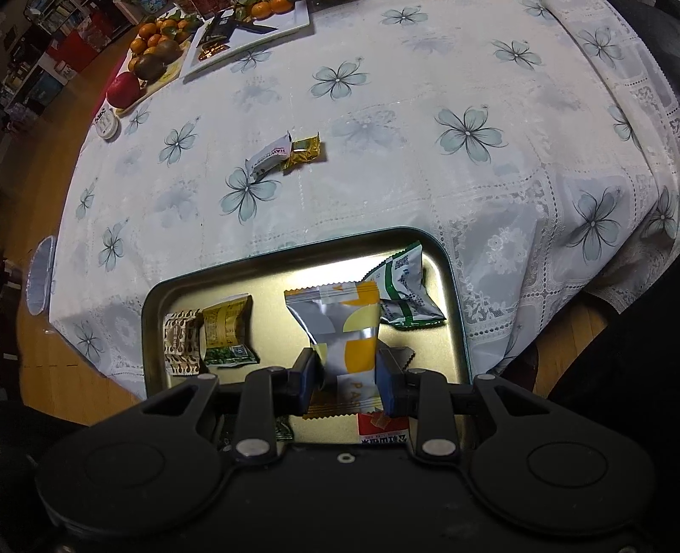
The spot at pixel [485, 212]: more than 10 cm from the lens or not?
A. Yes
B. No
A.

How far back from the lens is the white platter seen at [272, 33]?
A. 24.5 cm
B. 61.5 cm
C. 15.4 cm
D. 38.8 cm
D.

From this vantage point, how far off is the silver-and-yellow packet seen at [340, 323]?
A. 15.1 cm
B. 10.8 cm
A.

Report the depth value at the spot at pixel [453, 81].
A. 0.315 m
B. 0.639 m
A.

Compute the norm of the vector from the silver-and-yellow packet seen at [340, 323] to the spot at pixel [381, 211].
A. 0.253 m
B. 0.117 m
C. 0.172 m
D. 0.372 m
C.

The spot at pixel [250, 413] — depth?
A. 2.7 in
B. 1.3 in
A.

